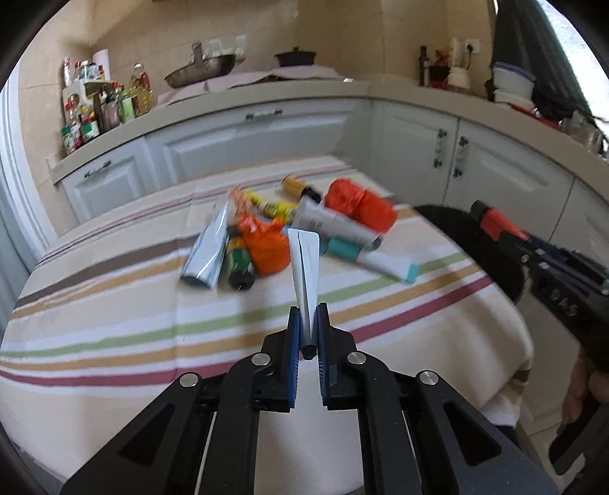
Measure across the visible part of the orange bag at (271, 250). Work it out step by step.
Physical span ≈ 5.4 cm
Endpoints: (258, 218), (279, 270)
Span in pixels = √((279 - 258)² + (270 - 218)²) = 56 px
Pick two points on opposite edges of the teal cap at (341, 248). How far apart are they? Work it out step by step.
Physical span ≈ 3.0 cm
Endpoints: (328, 243), (358, 255)
Span in pixels = √((358 - 328)² + (255 - 243)²) = 32 px
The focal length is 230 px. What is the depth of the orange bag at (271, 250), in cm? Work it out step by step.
Depth = focal length · physical span / span in pixels = 230 · 5.4 / 56 = 22.2 cm
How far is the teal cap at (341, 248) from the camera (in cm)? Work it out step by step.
Depth = focal length · physical span / span in pixels = 230 · 3.0 / 32 = 21.6 cm
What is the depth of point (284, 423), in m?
0.114
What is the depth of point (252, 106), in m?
0.613
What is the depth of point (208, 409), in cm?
6.1
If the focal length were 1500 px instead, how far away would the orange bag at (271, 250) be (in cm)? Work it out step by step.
Depth = focal length · physical span / span in pixels = 1500 · 5.4 / 56 = 144.6 cm
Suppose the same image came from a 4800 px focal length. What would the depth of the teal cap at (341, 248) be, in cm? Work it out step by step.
Depth = focal length · physical span / span in pixels = 4800 · 3.0 / 32 = 450.0 cm
